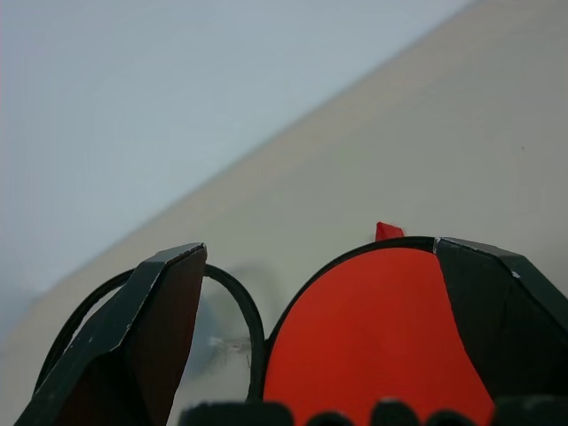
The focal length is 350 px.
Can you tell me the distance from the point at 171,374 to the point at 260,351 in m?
0.156

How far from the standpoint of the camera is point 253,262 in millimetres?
346

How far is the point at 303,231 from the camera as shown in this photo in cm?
33.7

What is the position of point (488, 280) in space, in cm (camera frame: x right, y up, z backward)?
(4.5, -1.5, -7.6)

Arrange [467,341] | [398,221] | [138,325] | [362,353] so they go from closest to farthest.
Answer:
[138,325]
[467,341]
[362,353]
[398,221]

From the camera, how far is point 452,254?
92mm

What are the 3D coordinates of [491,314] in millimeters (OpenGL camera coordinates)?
(46, -22, -75)

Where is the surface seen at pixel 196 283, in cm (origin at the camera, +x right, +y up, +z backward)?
(-2.2, -1.9, -9.3)

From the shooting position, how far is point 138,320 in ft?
0.202

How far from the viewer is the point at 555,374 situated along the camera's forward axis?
60 millimetres

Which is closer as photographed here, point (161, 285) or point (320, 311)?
point (161, 285)

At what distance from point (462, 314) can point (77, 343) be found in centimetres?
8.4

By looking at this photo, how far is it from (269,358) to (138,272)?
0.171 m

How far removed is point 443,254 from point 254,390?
0.479 ft

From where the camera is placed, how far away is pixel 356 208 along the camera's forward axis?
31.9 centimetres

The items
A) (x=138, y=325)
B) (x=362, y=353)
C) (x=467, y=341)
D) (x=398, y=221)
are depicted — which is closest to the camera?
(x=138, y=325)

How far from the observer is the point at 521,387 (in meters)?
0.068

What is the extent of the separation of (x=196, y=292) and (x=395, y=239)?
14.8cm

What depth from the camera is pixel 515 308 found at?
6.8cm

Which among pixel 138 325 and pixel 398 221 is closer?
pixel 138 325

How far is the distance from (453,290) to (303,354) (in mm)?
133

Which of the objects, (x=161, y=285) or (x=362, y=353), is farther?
(x=362, y=353)

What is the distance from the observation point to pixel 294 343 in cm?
21.1
